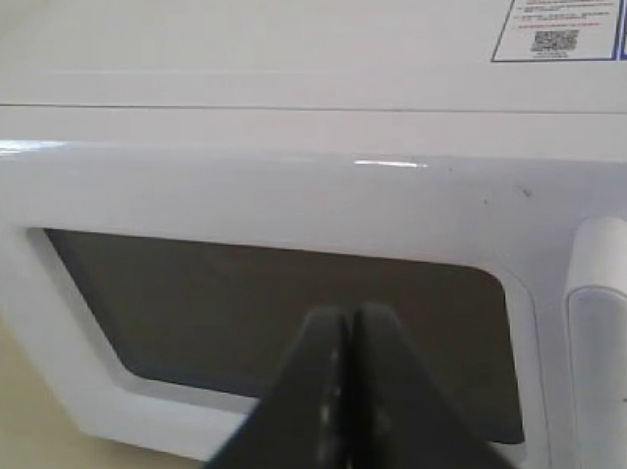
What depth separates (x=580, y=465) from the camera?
28.3 cm

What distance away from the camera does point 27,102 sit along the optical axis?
36.0 centimetres

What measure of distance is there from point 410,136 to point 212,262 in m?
0.131

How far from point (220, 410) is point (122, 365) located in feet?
0.227

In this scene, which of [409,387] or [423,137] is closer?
[409,387]

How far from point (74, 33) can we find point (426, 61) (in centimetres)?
21.0

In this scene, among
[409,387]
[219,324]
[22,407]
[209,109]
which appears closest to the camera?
[409,387]

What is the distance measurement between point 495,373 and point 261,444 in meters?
0.261

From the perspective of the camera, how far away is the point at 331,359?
100 mm

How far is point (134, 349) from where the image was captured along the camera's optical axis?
44.6cm

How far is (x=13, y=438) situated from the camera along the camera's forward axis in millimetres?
545

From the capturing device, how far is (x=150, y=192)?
0.319 meters

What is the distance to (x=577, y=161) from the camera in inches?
9.25

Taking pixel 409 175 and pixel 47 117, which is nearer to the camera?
pixel 409 175

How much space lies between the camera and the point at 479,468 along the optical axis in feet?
0.250

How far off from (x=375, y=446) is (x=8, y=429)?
1.715ft

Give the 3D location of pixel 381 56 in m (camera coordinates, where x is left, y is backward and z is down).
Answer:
(-0.028, -0.314, -0.074)

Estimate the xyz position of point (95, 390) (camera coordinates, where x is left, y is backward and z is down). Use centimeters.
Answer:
(12.6, -47.0, 9.0)

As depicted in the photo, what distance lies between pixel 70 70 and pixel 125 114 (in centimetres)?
6.6

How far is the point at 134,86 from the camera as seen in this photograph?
0.347 meters

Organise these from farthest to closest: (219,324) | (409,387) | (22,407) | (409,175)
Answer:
(22,407), (219,324), (409,175), (409,387)

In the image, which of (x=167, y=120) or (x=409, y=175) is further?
(x=167, y=120)

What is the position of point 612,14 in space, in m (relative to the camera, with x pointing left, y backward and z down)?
(-0.118, -0.294, -0.087)
